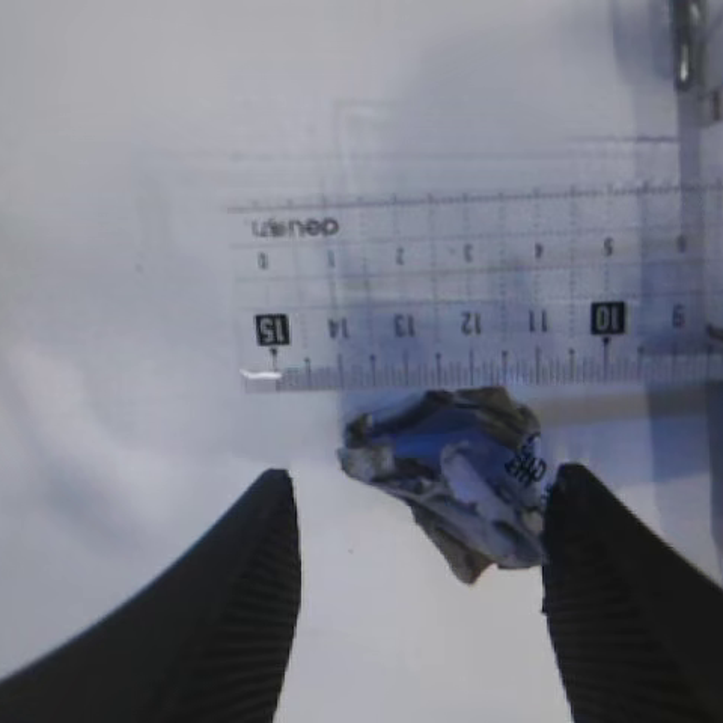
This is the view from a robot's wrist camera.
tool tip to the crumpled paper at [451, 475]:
0.7 cm
